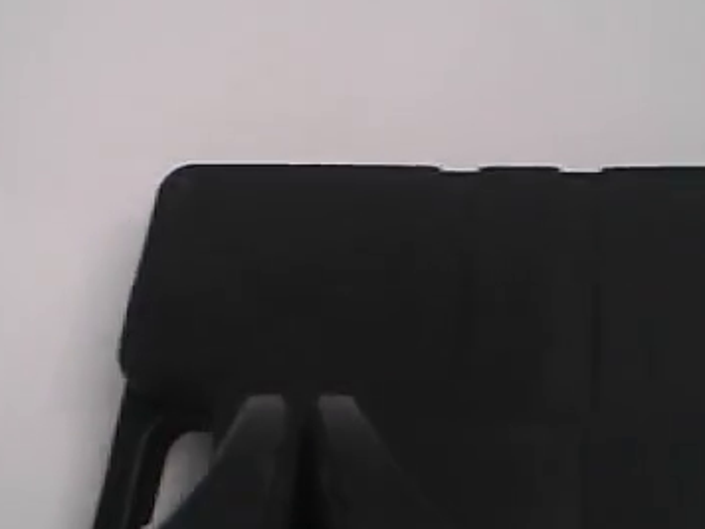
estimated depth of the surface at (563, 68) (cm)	40
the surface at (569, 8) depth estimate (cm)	41
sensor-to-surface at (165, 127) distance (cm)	42
